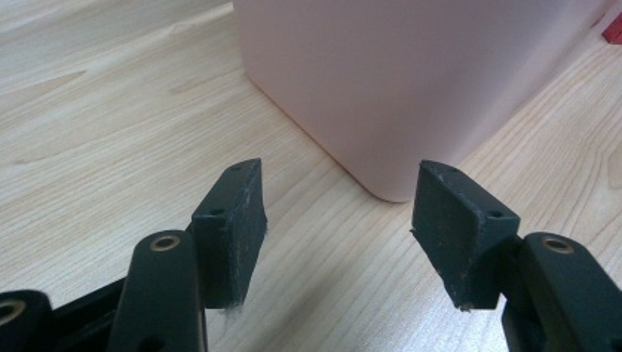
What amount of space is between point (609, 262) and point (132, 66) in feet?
0.992

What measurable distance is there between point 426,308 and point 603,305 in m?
0.099

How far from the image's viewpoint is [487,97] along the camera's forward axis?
4.12 inches

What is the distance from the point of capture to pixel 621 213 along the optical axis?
178 mm

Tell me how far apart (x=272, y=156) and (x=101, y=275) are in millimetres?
99

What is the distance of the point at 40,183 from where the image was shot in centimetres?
16.6

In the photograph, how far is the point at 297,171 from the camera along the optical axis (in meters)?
0.180

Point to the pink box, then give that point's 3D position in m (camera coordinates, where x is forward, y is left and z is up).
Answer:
[410, 79], at (0.111, -0.035, 0.033)

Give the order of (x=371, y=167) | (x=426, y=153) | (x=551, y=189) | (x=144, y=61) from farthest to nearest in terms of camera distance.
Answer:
(x=144, y=61), (x=551, y=189), (x=371, y=167), (x=426, y=153)

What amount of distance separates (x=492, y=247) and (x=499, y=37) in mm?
56

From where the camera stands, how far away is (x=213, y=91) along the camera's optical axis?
21.0cm

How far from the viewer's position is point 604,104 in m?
0.227

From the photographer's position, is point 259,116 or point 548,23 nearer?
point 548,23

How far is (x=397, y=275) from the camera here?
0.151 m

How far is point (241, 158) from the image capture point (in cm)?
18.2

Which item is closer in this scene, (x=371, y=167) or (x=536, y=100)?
(x=371, y=167)

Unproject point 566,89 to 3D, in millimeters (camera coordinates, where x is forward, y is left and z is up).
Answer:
(233, -186, 63)

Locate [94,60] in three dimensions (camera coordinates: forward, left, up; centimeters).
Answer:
(22.0, 14.9, 8.0)
